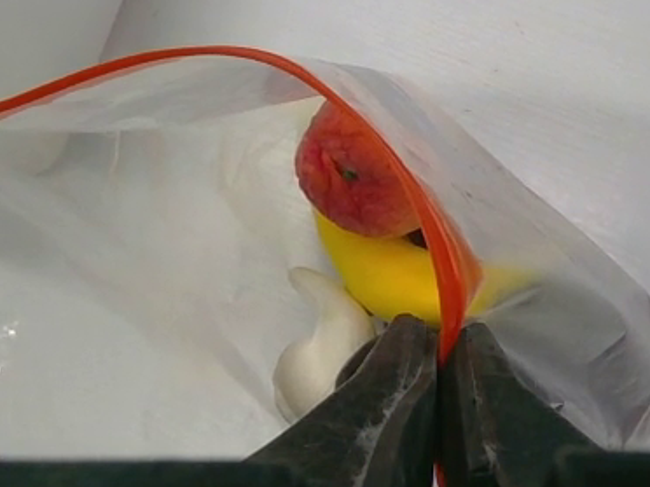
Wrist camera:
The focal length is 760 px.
What's the straight distance from the spot at pixel (229,339) over to the spot at pixel (481,149) in centimetres? Round it. Say it as you would aloud.
Answer: Seventeen centimetres.
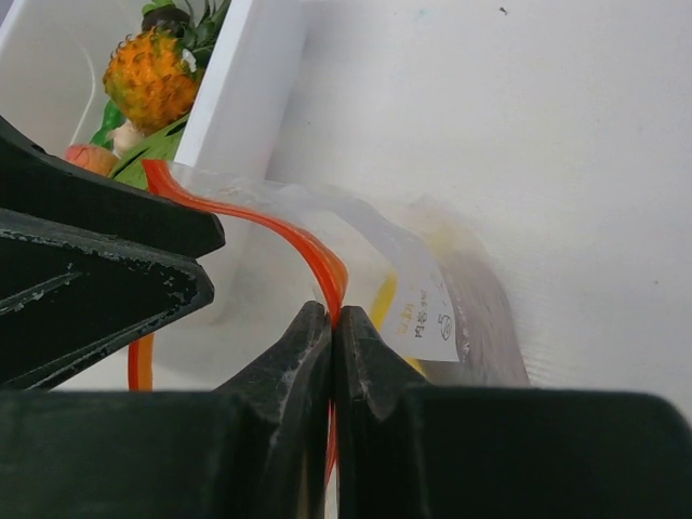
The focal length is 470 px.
What's the straight distance from the spot at pixel (568,43) over to the spot at pixel (558,125) in centimetres? Round it. Say it as you would aloud.
Answer: Nine centimetres.
